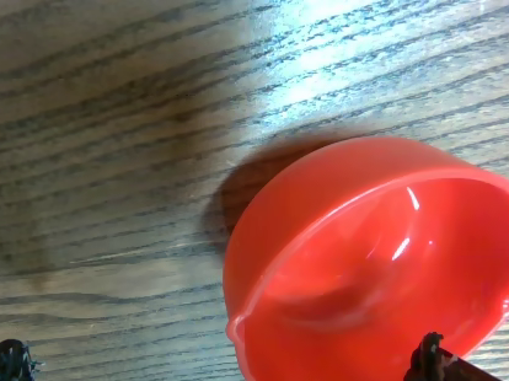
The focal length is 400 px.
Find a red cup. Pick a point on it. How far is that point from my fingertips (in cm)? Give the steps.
Where the fingertips would meet: at (222, 363), depth ~ 9.5 cm
Red cup: at (385, 283), depth ~ 10.9 cm
Ahead = object depth - fingertip depth = 10.9 - 9.5 = 1.4 cm
Right of the fingertips ~ 4.4 cm
Down from the fingertips ~ -1.7 cm
Distance = sqrt(ahead**2 + right**2 + down**2) = sqrt(1.4**2 + 4.4**2 + (-1.7)**2) = 4.9 cm
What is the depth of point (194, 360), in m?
0.123
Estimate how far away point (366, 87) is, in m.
0.094
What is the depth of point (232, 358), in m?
0.123
